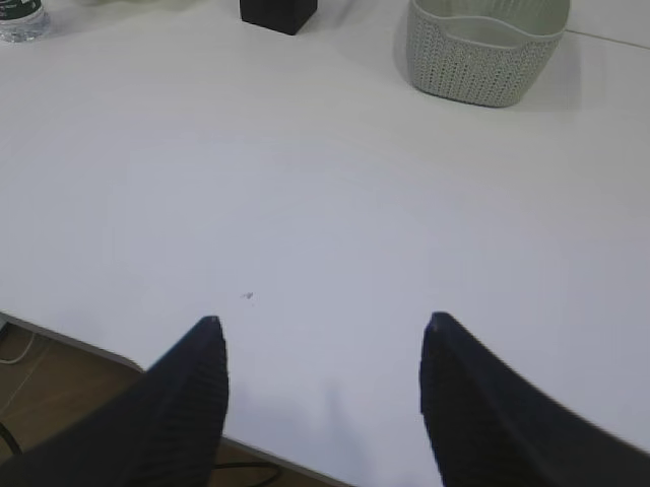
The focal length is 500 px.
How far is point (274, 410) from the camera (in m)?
0.32
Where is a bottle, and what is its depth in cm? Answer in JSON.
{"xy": [23, 17], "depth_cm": 54.5}
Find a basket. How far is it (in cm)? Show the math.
Pixel: (477, 51)
Edges: (407, 53), (551, 53)
Apparent size = 551 − 407 = 144 px
True size ≈ 13.6 cm
Distance from the camera = focal length × true size ÷ apparent size = 500 × 13.6 ÷ 144 = 47.2 cm
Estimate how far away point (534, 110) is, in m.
0.53
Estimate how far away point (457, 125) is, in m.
0.51
